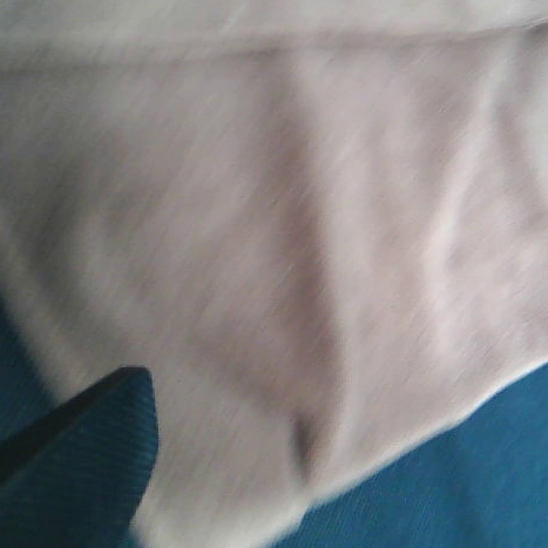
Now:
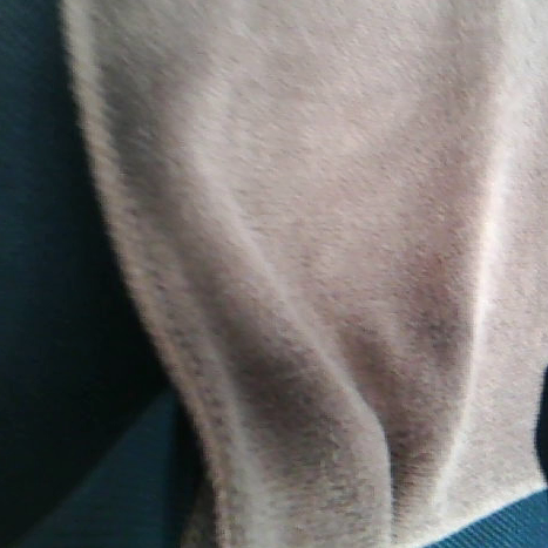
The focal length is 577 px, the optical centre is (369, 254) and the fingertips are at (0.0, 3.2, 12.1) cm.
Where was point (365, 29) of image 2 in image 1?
[203, 136]
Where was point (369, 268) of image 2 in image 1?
[243, 311]
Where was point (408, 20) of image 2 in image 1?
[235, 121]
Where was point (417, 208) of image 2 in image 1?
[273, 257]
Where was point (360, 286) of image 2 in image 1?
[239, 327]
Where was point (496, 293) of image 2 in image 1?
[362, 296]
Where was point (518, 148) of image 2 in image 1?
[353, 185]
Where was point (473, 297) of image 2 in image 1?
[340, 305]
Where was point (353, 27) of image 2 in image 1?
[193, 137]
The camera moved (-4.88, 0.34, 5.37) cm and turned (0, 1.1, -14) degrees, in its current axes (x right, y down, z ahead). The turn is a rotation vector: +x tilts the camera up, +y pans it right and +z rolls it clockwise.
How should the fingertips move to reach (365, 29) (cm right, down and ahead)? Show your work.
In image 1: (203, 136)
Lens distortion: small
Without the rotation = (203, 136) rotated by (0, -1.1, 14) degrees = (225, 97)
Disparity in x = 225 - 365 = -140 px
Pixels from centre = 225 - 369 = -144 px
Depth = (focal length * move right - pixels from centre * move ahead) / disparity = (577 * (-4.88) - (-144) * 5.37) / (-140) = (-2815.76 - (-773.28)) / (-140) = -2042.48 / (-140) = 14.6 cm
Right of the camera = (x - centre x) * depth / focal length = (365 - 369) * 14.6 / 577 = -0.1 cm
Down from the camera = (y - centre y) * depth / focal length = (29 - 254) * 14.6 / 577 = -5.7 cm
From the fingertips = (right, down, depth) - fingertips = (-0.1, -5.7, 14.6) - (0.0, 3.2, 12.1) = (-0.1, -8.9, 2.5) cm
If I closed now, would that point be between the fingertips? no
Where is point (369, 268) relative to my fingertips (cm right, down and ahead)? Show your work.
In image 1: (243, 311)
Lens distortion: small
Without the rotation = (243, 311) rotated by (0, -1.1, 14) degrees = (221, 278)
Disparity in x = 221 - 369 = -148 px
Pixels from centre = 221 - 369 = -148 px
Depth = (focal length * move right - pixels from centre * move ahead) / disparity = (577 * (-4.88) - (-148) * 5.37) / (-148) = (-2815.76 - (-794.76)) / (-148) = -2021 / (-148) = 13.7 cm
Right of the camera = (x - centre x) * depth / focal length = (369 - 369) * 13.7 / 577 = 0.0 cm
Down from the camera = (y - centre y) * depth / focal length = (268 - 254) * 13.7 / 577 = 0.3 cm
From the fingertips = (right, down, depth) - fingertips = (0.0, 0.3, 13.7) - (0.0, 3.2, 12.1) = (0.0, -2.9, 1.6) cm
If I closed now, would that point be between the fingertips? no
